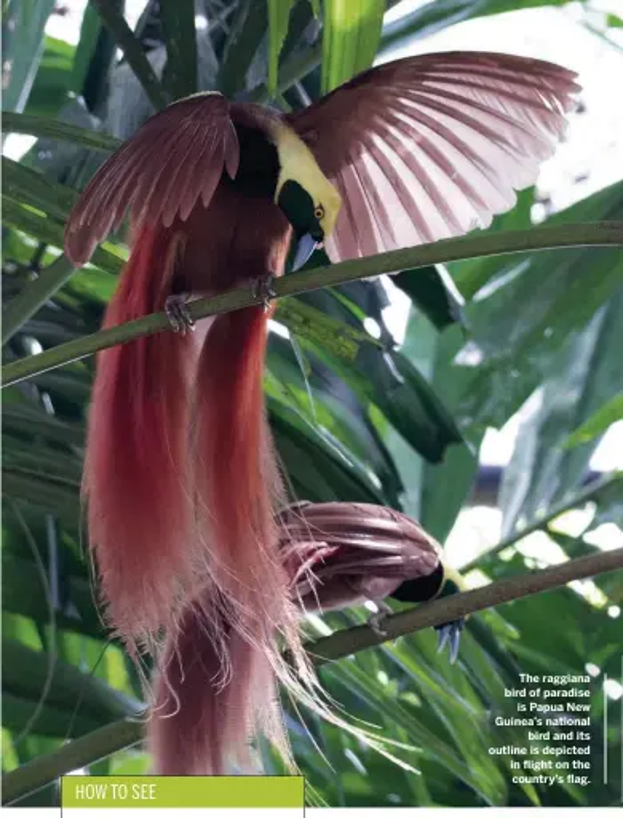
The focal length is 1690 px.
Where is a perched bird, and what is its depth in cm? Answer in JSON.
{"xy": [213, 379], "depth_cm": 100.5}
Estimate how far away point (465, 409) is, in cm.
114.4
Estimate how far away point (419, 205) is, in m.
1.022
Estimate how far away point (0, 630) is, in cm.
109.8
